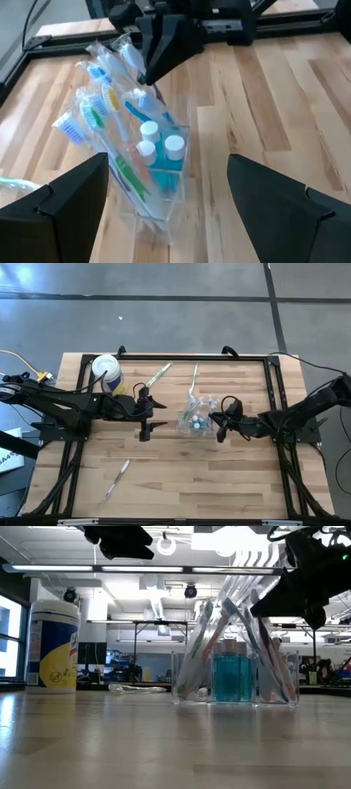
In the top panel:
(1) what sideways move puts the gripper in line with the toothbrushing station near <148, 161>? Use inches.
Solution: Left 0.4 inches.
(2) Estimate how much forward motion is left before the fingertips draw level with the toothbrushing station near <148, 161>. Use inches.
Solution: Approximately 6.5 inches.
